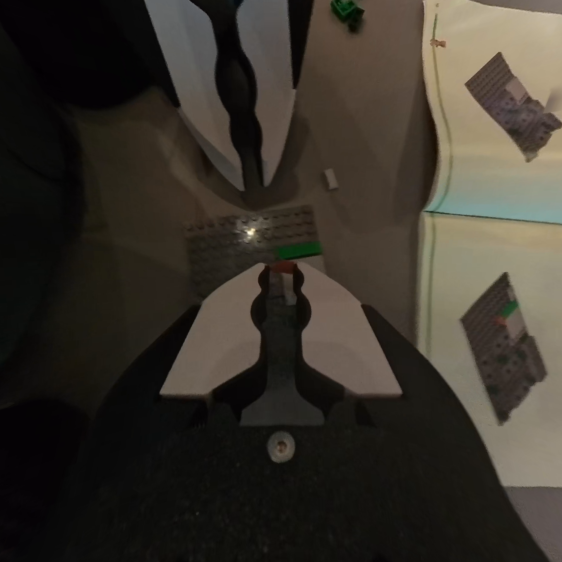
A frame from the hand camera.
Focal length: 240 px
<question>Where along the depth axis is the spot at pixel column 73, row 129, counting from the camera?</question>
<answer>Approx. 7.0 inches</answer>
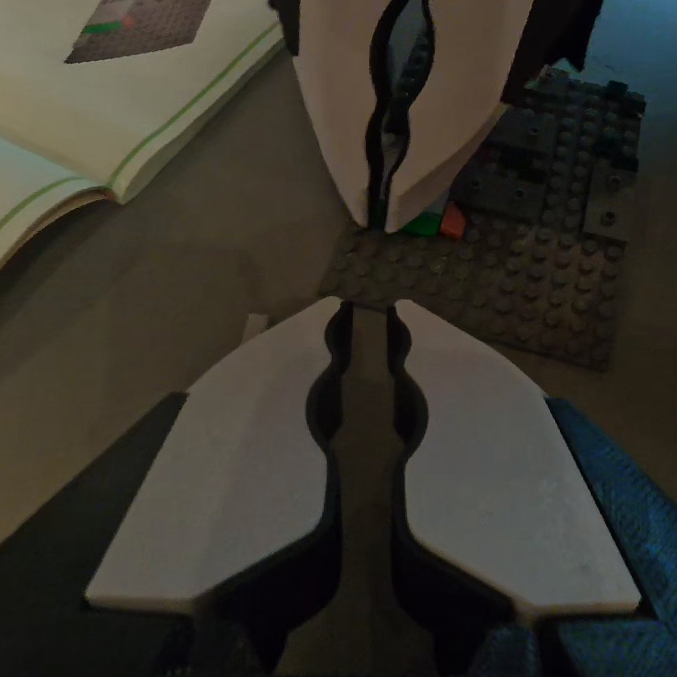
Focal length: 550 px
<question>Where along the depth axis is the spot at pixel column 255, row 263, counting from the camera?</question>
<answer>Approx. 7.8 inches</answer>
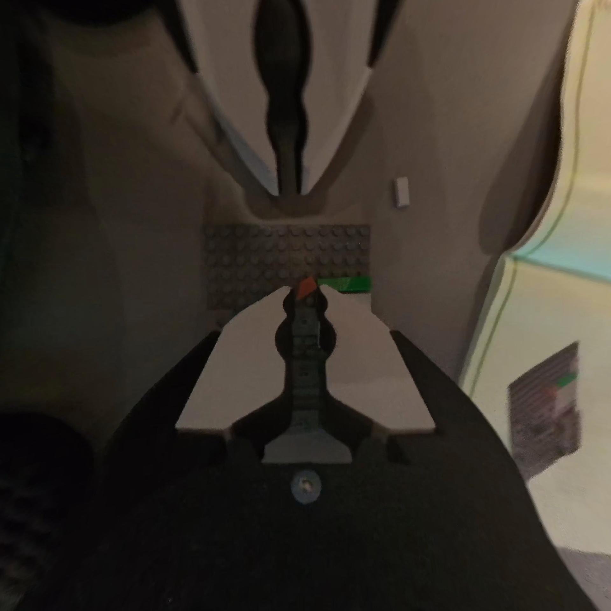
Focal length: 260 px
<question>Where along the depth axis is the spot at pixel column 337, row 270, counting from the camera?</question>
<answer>Approx. 6.0 inches</answer>
